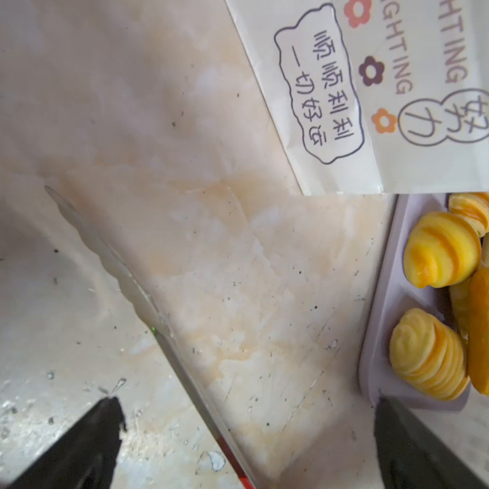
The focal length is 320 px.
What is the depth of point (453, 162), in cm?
14.7
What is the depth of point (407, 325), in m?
0.290
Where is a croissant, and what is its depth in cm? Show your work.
Position in the image: (441, 254)
Edge pixels: (442, 212), (442, 286)
Span in the image = 286 − 212 = 74 px
Actual span ≈ 6.7 cm
Depth = focal length × actual span / span in the image = 320 × 6.7 / 74 = 29.0 cm
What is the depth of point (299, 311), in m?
0.231
